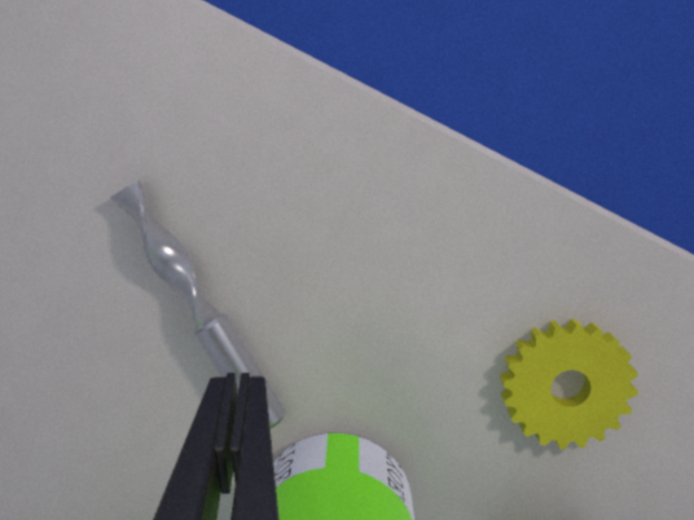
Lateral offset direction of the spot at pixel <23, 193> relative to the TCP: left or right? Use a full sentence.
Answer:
To line up with the spot at pixel <23, 193>, the gripper must shift left.
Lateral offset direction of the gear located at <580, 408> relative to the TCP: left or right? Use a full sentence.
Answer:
To line up with the gear located at <580, 408>, the gripper must shift right.
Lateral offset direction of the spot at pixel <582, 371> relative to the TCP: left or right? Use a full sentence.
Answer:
To line up with the spot at pixel <582, 371>, the gripper must shift right.
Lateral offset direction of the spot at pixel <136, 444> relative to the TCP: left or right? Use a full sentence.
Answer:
To line up with the spot at pixel <136, 444>, the gripper must shift left.
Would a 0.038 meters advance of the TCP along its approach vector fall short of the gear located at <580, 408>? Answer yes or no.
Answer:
yes
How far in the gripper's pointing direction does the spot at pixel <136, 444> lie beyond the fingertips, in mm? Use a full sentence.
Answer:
Moving straight along its axis, the tool tip reaches the level of the spot at pixel <136, 444> after 75 millimeters.
